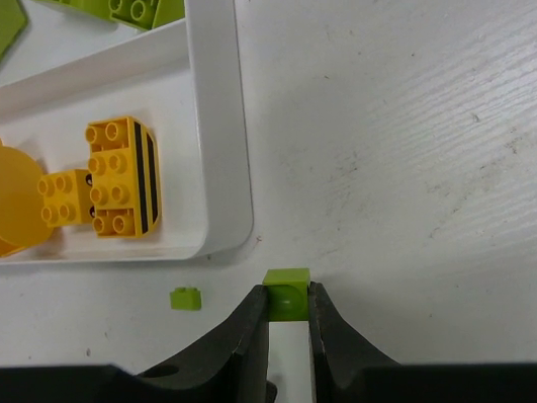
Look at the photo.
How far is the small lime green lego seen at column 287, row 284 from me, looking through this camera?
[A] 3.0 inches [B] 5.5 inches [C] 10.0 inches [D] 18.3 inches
B
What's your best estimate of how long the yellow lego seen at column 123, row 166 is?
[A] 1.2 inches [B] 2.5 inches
B
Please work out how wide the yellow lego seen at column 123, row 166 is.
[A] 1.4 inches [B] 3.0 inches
A
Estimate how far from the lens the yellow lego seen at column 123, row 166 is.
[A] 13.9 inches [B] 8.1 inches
B
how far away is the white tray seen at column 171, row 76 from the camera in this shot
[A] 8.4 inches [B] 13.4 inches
A
